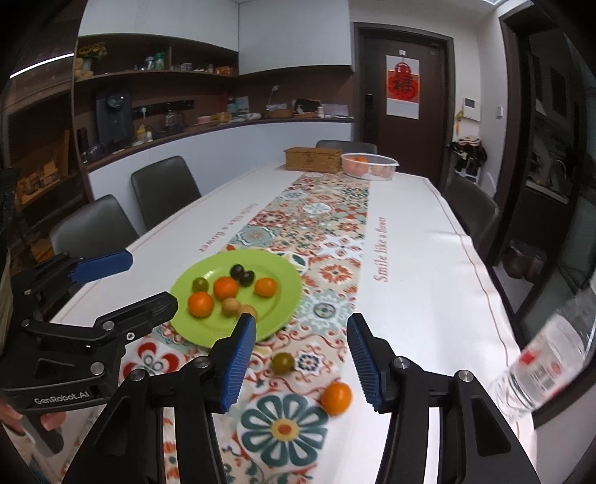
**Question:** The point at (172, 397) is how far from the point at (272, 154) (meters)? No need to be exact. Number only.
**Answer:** 2.17

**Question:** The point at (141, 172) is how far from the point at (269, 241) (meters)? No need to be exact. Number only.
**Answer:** 0.90

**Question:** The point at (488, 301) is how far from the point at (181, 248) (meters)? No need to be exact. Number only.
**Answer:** 0.66

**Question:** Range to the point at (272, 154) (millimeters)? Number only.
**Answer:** 1974

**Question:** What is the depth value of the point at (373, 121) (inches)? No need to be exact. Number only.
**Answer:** 76

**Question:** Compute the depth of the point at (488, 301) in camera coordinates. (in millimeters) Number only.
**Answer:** 318

